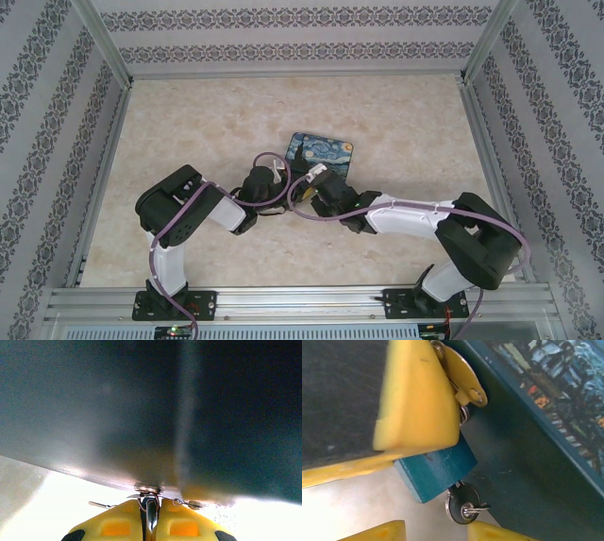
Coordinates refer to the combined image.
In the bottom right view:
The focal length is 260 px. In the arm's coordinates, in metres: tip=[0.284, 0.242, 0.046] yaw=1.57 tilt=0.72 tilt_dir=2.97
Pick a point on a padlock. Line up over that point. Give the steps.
Padlock: pixel (434, 471)
Spot straight below the gripper: (425, 525)
Error right in the picture ≈ -0.004 m
Error up in the picture ≈ 0.021 m
Picture right, in the arm's axes = (cos(yaw), sin(yaw)) = (cos(1.57), sin(1.57)) = (0.001, 1.000)
Picture up, in the arm's axes = (-sin(yaw), cos(yaw)) = (-1.000, 0.001)
Move = error right × picture right + error up × picture up = -0.004 × (0.001, 1.000) + 0.021 × (-1.000, 0.001) = (-0.021, -0.004) m
New position = tip + move = (0.284, 0.242) + (-0.021, -0.004) = (0.263, 0.238) m
Distance to move = √((-0.021)² + (-0.004)²) = 0.021 m
Lined up before the move (within 0.02 m)? 0.021 ≥ 0.02, so no
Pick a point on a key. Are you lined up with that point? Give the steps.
Key: pixel (462, 506)
Spot straight below the gripper: (425, 525)
Error right in the picture ≈ 0.009 m
Error up in the picture ≈ 0.010 m
Picture right, in the arm's axes = (cos(yaw), sin(yaw)) = (cos(1.57), sin(1.57)) = (0.001, 1.000)
Picture up, in the arm's axes = (-sin(yaw), cos(yaw)) = (-1.000, 0.001)
Move = error right × picture right + error up × picture up = 0.009 × (0.001, 1.000) + 0.010 × (-1.000, 0.001) = (-0.010, 0.009) m
New position = tip + move = (0.284, 0.242) + (-0.010, 0.009) = (0.274, 0.251) m
Distance to move = √((-0.010)² + 0.009²) = 0.013 m
Lined up (within 0.02 m)? 0.013 < 0.02, so yes
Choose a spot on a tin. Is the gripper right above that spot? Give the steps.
Tin: pixel (552, 375)
Spot straight below the gripper: (425, 525)
Error right in the picture ≈ 0.028 m
Error up in the picture ≈ 0.046 m
Picture right, in the arm's axes = (cos(yaw), sin(yaw)) = (cos(1.57), sin(1.57)) = (0.001, 1.000)
Picture up, in the arm's axes = (-sin(yaw), cos(yaw)) = (-1.000, 0.001)
Move = error right × picture right + error up × picture up = 0.028 × (0.001, 1.000) + 0.046 × (-1.000, 0.001) = (-0.046, 0.028) m
New position = tip + move = (0.284, 0.242) + (-0.046, 0.028) = (0.238, 0.270) m
Distance to move = √((-0.046)² + 0.028²) = 0.054 m
Lined up (within 0.02 m)? 0.054 ≥ 0.02, so no
